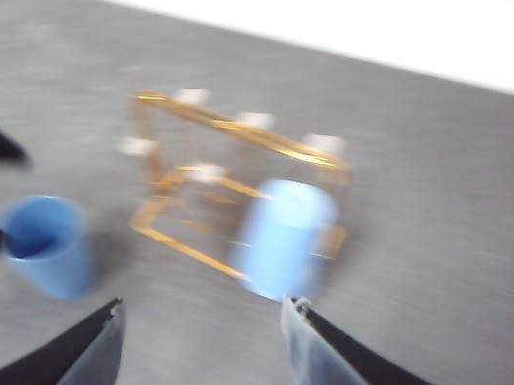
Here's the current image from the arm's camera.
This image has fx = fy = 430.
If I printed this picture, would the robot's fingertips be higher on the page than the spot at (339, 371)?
yes

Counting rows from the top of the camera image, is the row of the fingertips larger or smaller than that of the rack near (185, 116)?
larger

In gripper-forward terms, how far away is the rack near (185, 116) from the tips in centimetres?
34.4 centimeters

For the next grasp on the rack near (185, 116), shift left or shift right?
left

